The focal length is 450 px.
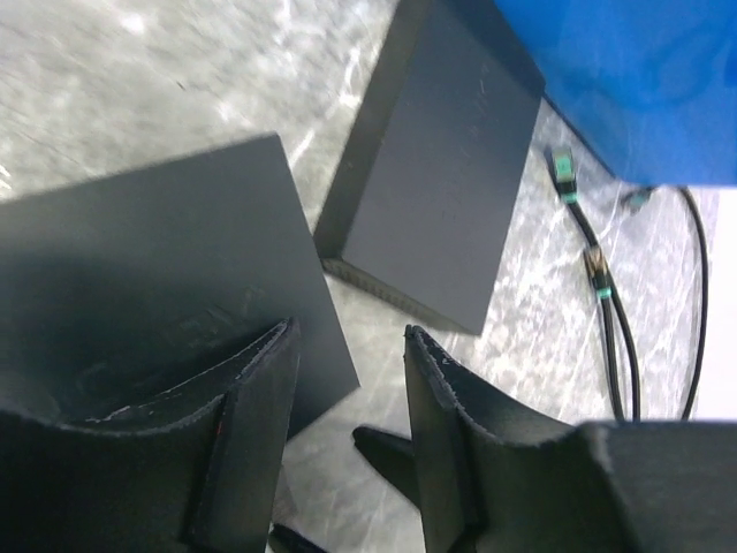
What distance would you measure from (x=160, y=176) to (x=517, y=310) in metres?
0.24

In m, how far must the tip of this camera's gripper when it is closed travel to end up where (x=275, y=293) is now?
0.03

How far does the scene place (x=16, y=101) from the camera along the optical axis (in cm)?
12.2

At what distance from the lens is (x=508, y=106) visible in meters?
0.24

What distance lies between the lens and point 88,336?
11.4cm

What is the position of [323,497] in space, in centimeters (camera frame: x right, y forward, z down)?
(-1.9, 19.7, 9.6)

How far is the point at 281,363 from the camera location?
128 mm

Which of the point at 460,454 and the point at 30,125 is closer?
the point at 460,454

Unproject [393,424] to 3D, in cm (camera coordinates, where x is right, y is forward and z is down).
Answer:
(1.3, 22.4, 7.2)

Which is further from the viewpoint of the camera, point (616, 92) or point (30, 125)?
point (616, 92)

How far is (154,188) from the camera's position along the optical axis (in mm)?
124

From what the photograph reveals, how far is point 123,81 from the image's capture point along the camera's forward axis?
0.14 meters

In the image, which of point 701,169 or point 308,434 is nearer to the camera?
point 308,434

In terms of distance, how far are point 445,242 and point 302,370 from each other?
9.1 centimetres

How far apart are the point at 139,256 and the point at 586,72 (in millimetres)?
263

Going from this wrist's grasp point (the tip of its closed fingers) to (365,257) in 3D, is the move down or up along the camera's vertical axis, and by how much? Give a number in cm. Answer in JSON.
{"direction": "up", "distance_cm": 2.6}

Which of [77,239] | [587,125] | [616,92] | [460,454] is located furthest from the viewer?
[587,125]

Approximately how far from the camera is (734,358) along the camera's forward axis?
25.22 inches

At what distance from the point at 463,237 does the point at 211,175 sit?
12.3cm

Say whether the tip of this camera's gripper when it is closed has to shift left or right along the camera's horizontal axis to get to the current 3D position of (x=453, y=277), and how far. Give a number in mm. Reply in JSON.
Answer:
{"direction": "right", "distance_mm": 46}

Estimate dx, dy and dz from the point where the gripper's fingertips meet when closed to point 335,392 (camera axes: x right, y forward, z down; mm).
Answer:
(-6, 16, 24)

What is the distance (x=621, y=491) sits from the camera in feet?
0.10

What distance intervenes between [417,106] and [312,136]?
0.152ft

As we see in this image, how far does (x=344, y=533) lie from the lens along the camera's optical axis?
20.6cm

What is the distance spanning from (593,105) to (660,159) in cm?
8.5

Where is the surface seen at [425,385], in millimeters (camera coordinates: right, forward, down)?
(13, 100, 24)

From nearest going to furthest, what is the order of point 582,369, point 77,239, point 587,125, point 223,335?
point 77,239
point 223,335
point 587,125
point 582,369
